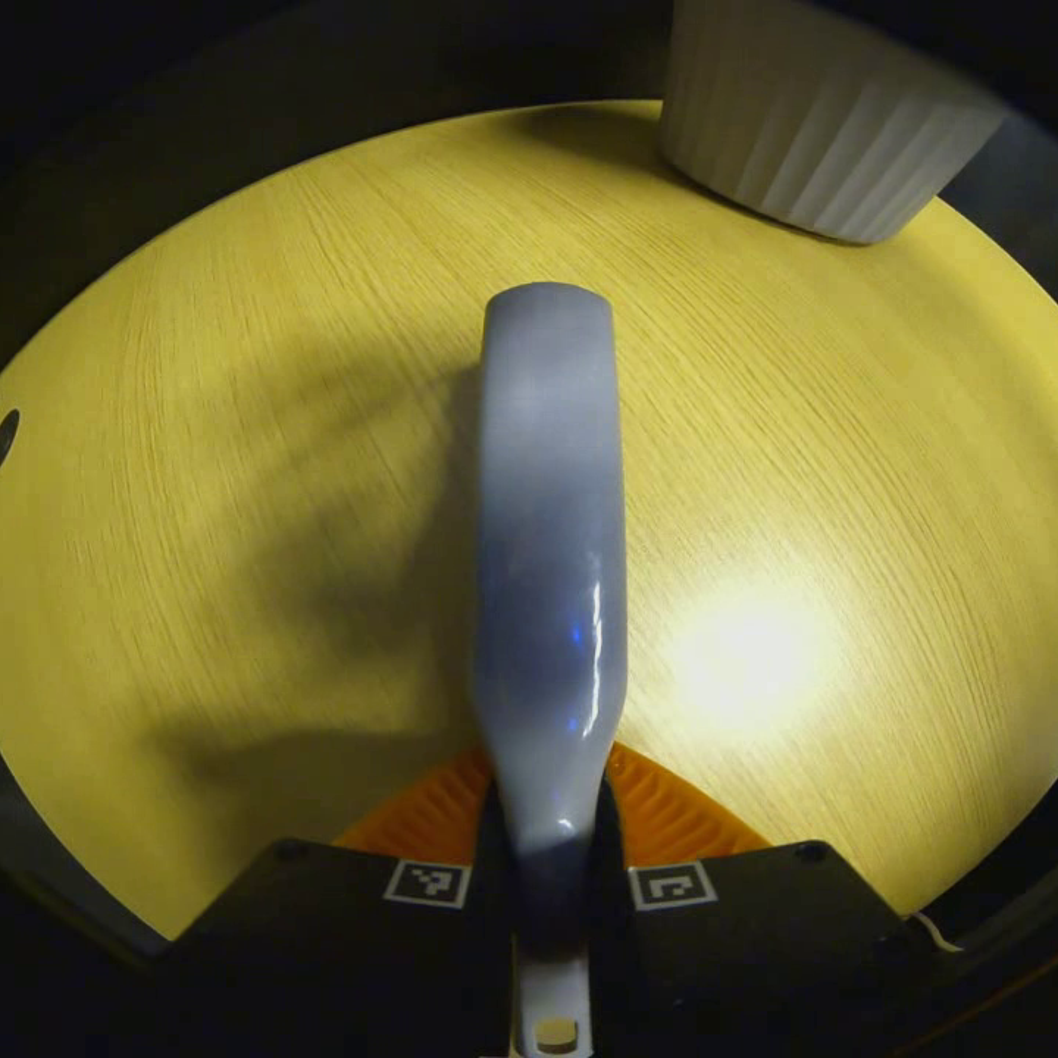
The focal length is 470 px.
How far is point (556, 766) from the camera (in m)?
0.093
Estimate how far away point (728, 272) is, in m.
0.179
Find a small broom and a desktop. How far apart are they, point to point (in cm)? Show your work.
Small broom: at (548, 559), depth ≈ 10.3 cm
Desktop: at (203, 515), depth ≈ 15.3 cm
Offset in the image plane ≈ 14.2 cm
Depth offset = 15.3 − 10.3 = 5.0 cm
Total distance = √(offset in the image plane² + depth offset²) = √(14.2² + 5.0²) = 15.1 cm
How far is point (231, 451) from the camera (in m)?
0.158
